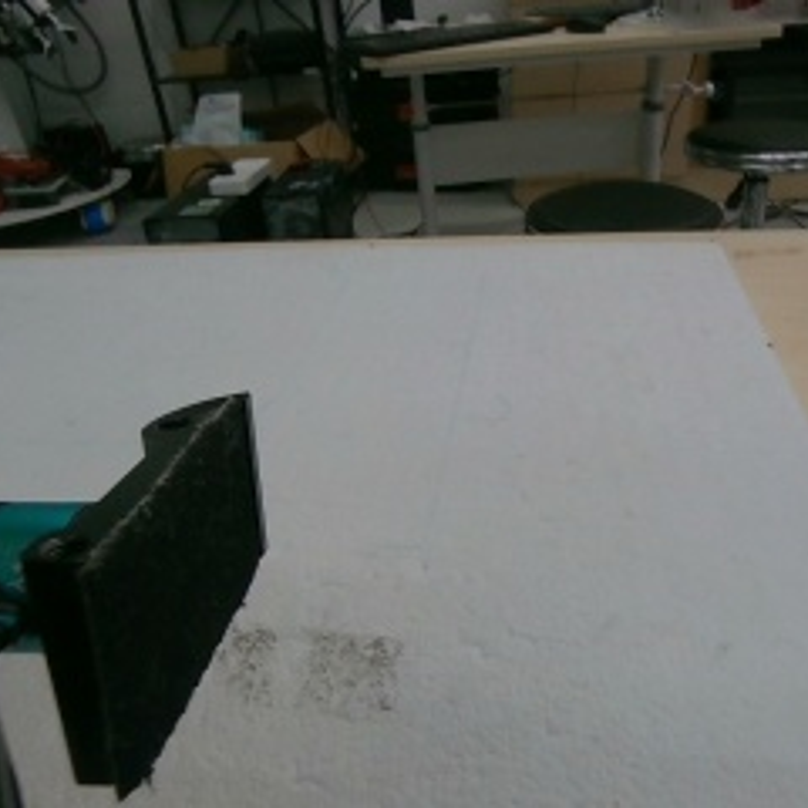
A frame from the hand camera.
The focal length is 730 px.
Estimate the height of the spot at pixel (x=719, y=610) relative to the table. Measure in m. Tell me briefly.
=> The spot at pixel (x=719, y=610) is 0.000 meters above the table.
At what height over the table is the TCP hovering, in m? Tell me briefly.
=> The fingertips are 0.080 meters off the table.
